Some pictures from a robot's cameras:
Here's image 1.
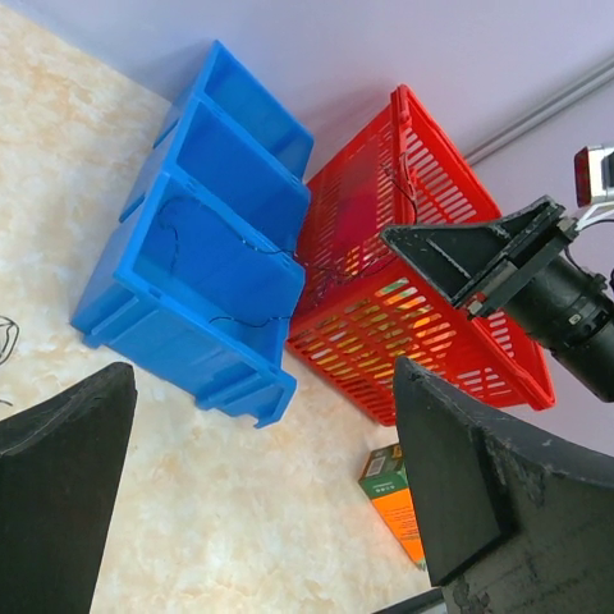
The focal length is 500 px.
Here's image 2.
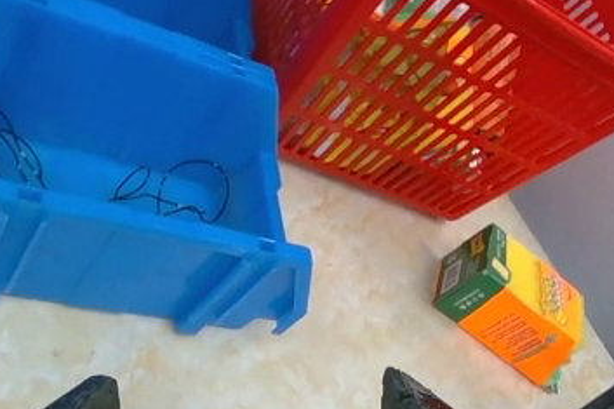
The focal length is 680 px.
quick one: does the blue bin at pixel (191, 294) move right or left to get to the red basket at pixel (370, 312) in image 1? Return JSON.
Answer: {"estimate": "right"}
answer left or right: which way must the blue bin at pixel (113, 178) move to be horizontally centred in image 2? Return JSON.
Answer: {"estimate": "right"}
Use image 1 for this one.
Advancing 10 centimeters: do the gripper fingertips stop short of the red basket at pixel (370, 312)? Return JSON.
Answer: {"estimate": true}
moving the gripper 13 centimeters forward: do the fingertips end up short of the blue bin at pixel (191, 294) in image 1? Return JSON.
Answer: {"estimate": true}
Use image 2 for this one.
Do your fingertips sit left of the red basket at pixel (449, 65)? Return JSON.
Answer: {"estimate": true}
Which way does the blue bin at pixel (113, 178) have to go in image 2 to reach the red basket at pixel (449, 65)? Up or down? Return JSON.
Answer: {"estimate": "up"}
